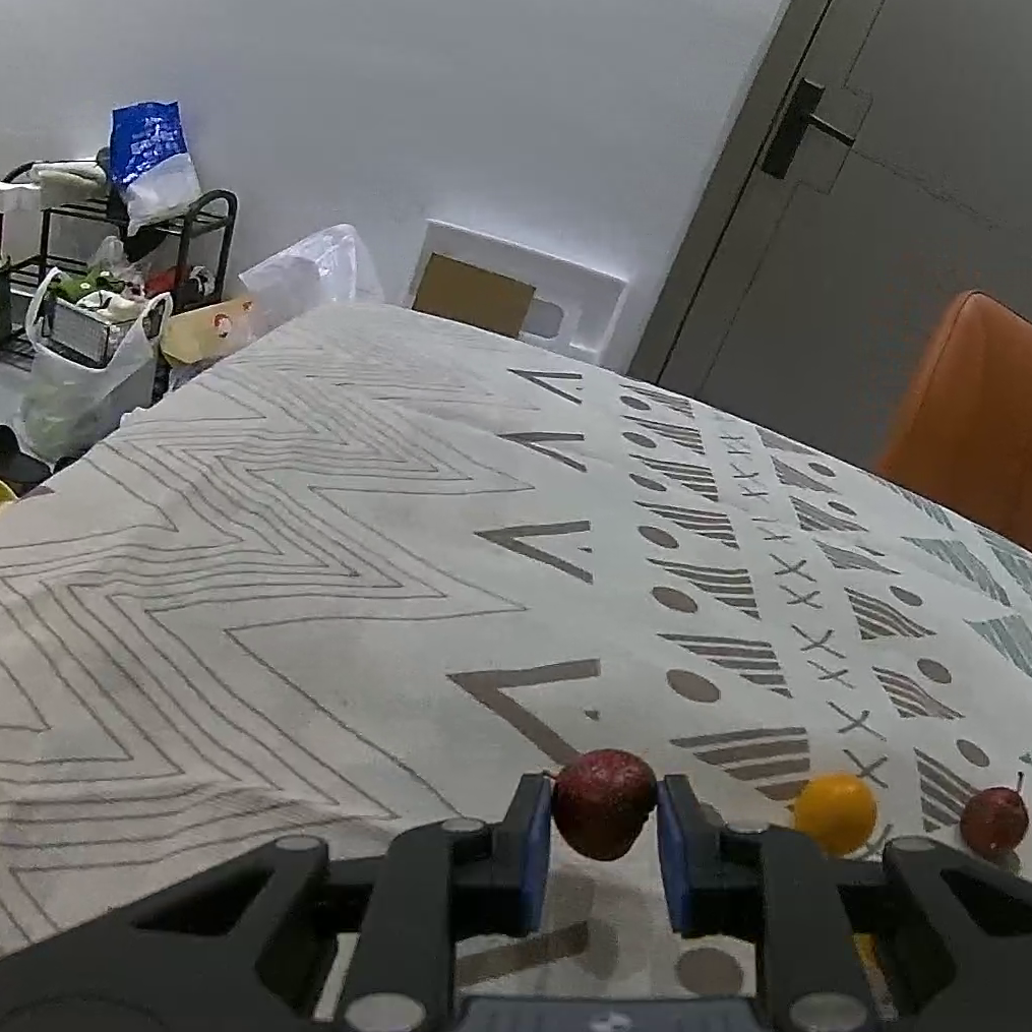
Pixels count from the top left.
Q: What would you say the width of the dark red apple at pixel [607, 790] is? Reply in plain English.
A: The span of the dark red apple at pixel [607, 790] from edge to edge is 1.9 cm.
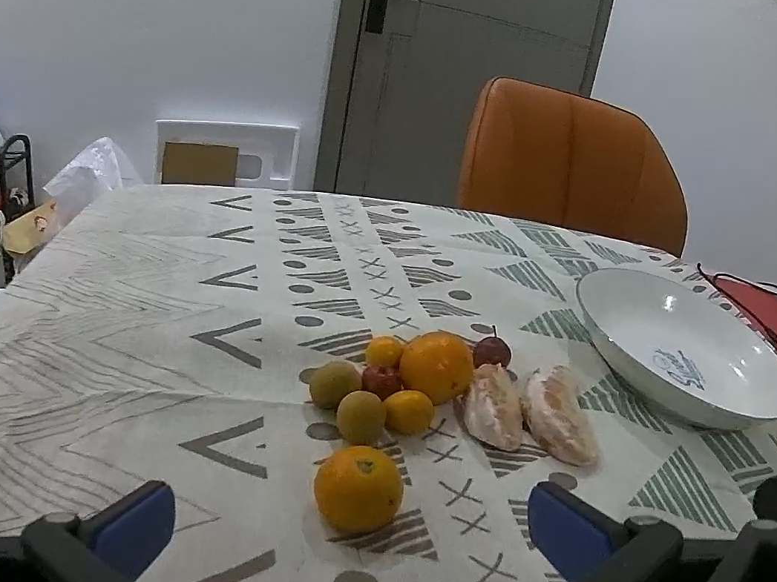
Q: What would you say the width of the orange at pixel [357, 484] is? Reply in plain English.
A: The span of the orange at pixel [357, 484] from edge to edge is 3.8 cm.
